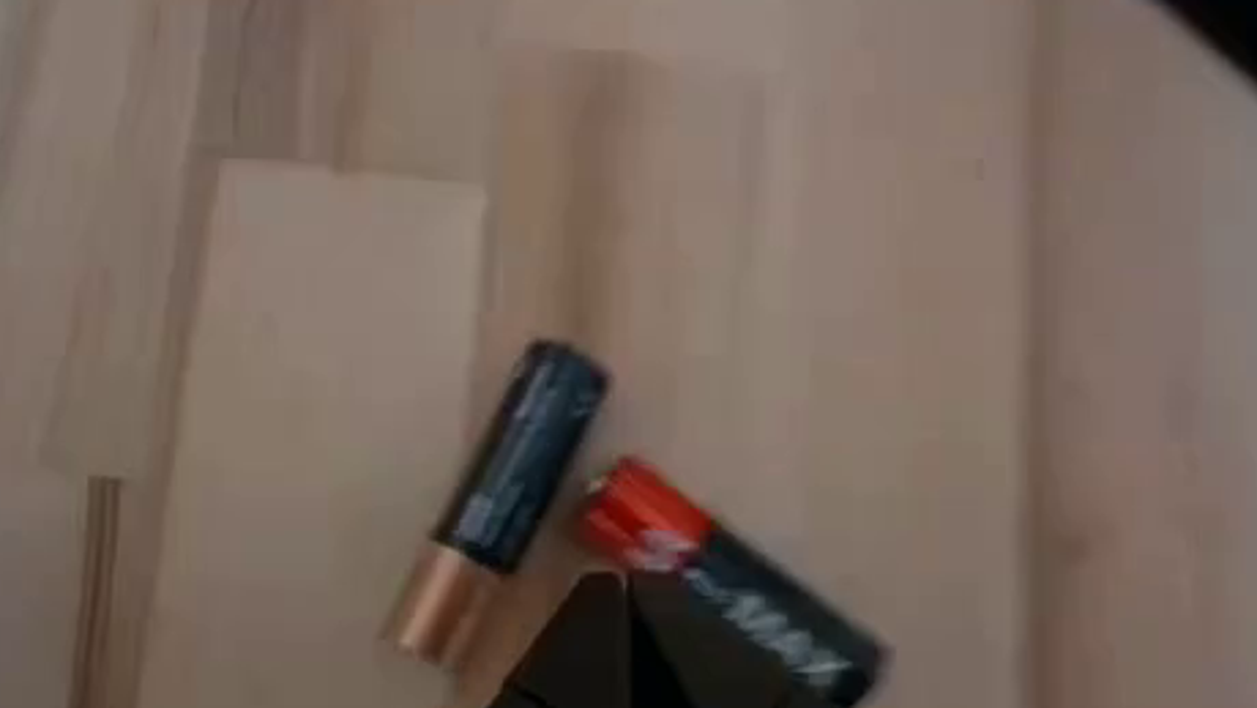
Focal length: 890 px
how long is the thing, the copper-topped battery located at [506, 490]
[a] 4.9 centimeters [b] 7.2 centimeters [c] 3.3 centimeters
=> [a]
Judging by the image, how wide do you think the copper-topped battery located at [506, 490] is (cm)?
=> 1.2 centimeters
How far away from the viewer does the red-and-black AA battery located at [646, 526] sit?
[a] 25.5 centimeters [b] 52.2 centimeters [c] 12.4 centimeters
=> [c]
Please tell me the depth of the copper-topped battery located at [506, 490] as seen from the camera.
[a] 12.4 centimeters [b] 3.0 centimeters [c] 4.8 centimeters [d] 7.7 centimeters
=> [a]
